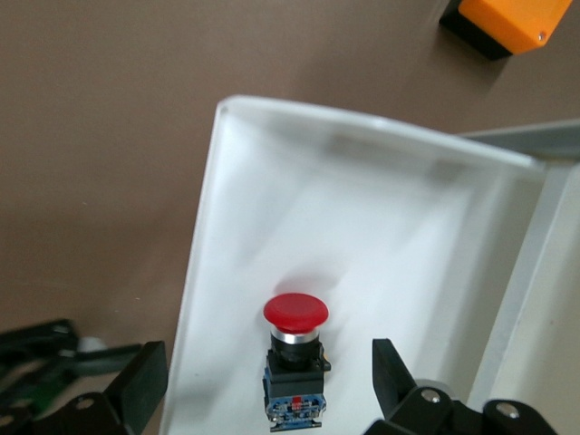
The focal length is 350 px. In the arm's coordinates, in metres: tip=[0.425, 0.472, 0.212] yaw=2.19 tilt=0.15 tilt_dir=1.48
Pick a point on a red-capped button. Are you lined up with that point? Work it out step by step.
Red-capped button: pixel (294, 313)
Spot straight below the gripper: (264, 306)
Gap right in the image ≈ 0.017 m
Gap up in the image ≈ -0.001 m
Image right, in the arm's axes = (cos(yaw), sin(yaw)) = (cos(2.19), sin(2.19)) = (-0.580, 0.814)
Image up, in the arm's axes = (-sin(yaw), cos(yaw)) = (-0.814, -0.580)
Move = gap right × image right + gap up × image up = 0.017 × (-0.580, 0.814) + (-0.001) × (-0.814, -0.580) = (-0.009, 0.014) m
Target = tip + move = (0.425, 0.472) + (-0.009, 0.014) = (0.416, 0.486) m
Distance to move = √((-0.009)² + 0.014²) = 0.017 m
Lined up (within 0.02 m)? 0.017 < 0.02, so yes
